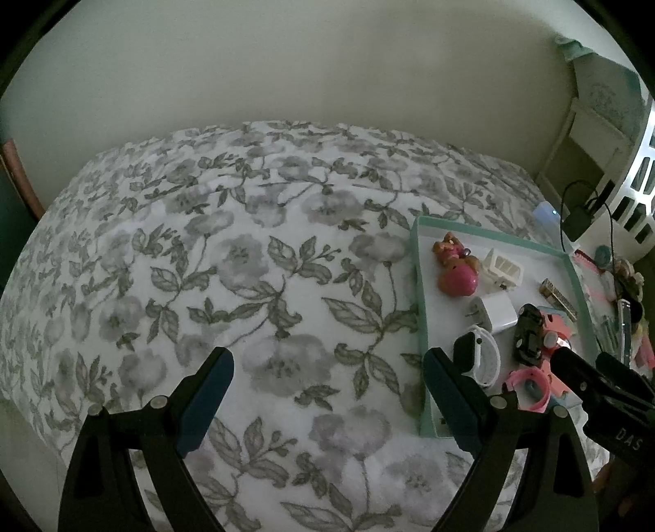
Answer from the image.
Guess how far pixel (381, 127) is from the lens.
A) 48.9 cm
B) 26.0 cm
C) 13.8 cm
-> A
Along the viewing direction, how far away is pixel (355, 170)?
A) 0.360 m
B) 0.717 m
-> A
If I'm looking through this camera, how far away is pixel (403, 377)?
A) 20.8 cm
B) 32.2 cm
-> A
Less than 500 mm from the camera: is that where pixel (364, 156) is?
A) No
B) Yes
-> B
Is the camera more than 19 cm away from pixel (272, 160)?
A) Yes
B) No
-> A
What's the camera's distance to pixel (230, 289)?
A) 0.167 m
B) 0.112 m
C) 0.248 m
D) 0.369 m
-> C
